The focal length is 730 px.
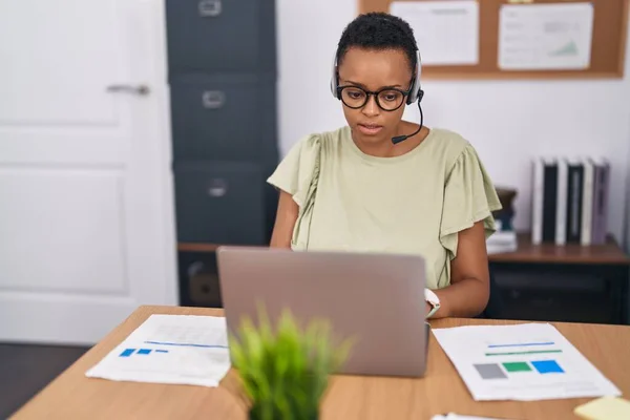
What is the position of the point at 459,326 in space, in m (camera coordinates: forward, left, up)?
(1.34, -0.26, -0.21)

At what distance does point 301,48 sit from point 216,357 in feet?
6.47

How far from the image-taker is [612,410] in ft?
3.28

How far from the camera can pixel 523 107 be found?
2873 millimetres

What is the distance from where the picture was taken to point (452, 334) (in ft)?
4.25

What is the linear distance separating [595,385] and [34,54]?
8.85 ft

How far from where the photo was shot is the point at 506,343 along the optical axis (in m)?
1.24

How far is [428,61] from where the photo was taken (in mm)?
2873

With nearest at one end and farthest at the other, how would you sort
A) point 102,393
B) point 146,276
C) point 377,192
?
point 102,393, point 377,192, point 146,276

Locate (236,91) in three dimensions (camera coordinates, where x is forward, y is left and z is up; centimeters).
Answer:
(274, 29, 44)

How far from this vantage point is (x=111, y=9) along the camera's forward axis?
9.78 feet

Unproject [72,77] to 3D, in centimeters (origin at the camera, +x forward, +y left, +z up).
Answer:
(306, 101, 56)

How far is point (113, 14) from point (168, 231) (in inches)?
36.4

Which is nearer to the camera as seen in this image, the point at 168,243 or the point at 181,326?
the point at 181,326

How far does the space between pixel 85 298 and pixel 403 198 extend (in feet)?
6.63

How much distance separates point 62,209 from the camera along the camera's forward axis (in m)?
3.16

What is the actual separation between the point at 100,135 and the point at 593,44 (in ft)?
6.60

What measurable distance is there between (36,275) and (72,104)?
0.78 meters

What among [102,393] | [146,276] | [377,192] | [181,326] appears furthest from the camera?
[146,276]

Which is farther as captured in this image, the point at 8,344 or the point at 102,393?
the point at 8,344

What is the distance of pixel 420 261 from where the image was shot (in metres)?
1.00

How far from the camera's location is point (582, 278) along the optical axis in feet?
8.89
